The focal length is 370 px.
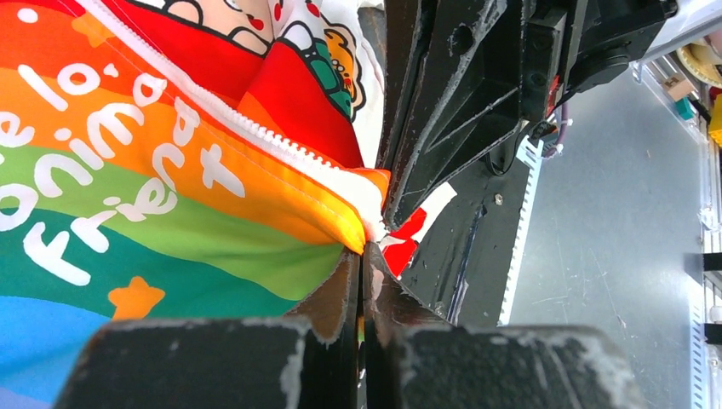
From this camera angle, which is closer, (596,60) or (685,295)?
(596,60)

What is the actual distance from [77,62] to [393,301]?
0.21 m

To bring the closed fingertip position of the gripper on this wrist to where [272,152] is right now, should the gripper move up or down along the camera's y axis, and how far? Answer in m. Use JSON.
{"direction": "up", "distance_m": 0.039}

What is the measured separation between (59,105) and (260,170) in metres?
0.12

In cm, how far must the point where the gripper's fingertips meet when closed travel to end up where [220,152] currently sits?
7.4

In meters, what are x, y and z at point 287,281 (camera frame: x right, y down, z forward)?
(-0.037, 0.036, 0.173)

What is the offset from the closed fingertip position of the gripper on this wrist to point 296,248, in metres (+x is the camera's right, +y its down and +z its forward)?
(-0.030, 0.001, 0.018)

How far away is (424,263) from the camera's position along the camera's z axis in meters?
0.30

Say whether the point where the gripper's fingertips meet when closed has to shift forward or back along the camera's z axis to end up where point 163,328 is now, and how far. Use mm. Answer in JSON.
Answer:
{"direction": "back", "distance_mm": 116}

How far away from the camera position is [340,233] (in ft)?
0.44

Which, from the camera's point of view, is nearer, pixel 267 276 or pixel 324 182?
pixel 324 182

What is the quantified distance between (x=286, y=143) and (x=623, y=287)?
469 millimetres

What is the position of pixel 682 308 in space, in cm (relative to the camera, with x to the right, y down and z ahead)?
(43.3, 14.1, 50.0)

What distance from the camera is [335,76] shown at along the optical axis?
198 mm

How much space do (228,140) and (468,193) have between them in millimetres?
243

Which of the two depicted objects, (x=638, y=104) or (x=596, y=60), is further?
(x=638, y=104)

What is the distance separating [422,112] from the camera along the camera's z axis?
139 mm

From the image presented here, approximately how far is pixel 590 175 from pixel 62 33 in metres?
0.52

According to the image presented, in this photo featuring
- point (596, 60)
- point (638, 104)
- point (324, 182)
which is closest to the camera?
point (324, 182)

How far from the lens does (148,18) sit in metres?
0.23

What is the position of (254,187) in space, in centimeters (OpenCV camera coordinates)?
(-4.7, -0.7, 15.2)

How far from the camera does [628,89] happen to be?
56.3 cm

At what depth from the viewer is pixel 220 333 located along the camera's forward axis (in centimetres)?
3.3

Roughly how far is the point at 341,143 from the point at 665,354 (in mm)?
517

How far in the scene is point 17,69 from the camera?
0.18 m

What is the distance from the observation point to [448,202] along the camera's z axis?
0.33 meters

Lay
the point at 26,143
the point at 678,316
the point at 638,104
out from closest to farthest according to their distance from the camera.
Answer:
the point at 26,143
the point at 678,316
the point at 638,104
